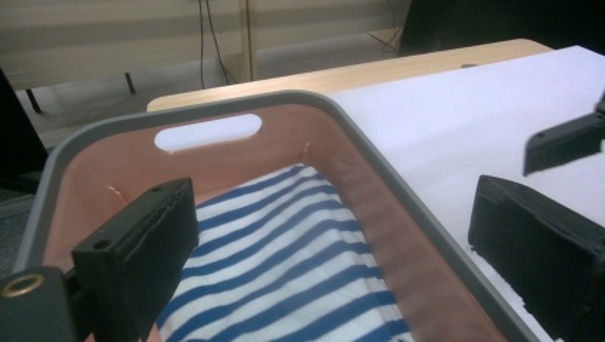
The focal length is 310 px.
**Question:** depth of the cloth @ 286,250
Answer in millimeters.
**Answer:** 211 millimeters

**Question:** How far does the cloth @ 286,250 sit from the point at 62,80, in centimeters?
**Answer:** 137.5 centimeters

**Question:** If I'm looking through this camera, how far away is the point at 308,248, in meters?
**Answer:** 0.206 meters

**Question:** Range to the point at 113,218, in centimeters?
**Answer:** 7.2 centimeters

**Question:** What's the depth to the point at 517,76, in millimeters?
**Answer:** 504 millimeters

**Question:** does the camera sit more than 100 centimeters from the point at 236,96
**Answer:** no

